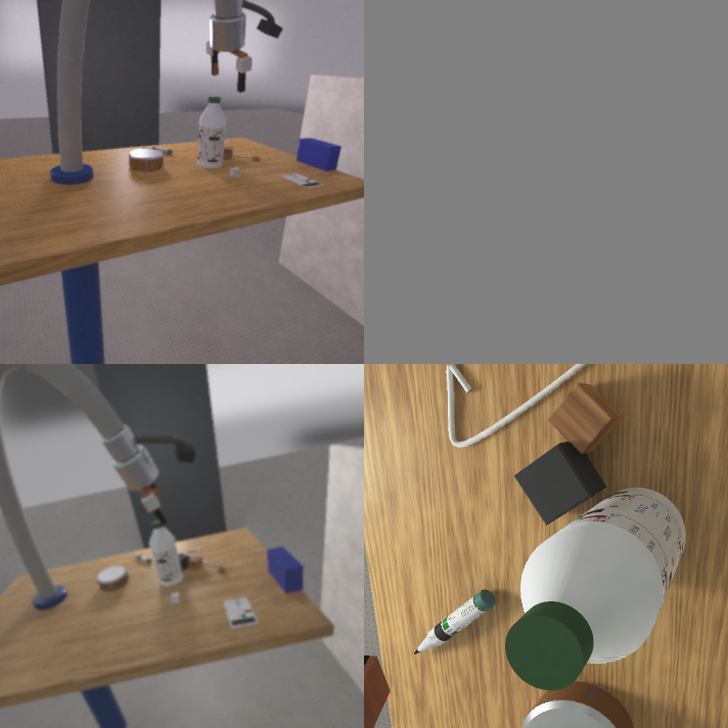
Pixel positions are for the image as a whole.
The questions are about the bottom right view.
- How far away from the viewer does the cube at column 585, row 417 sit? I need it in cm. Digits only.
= 28.5
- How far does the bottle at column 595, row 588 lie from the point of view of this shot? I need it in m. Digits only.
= 0.188
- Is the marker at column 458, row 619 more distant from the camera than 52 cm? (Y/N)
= N
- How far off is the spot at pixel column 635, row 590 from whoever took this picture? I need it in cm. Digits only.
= 19.7
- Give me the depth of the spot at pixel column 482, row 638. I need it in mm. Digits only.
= 396
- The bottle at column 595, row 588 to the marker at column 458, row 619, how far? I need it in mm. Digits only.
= 215
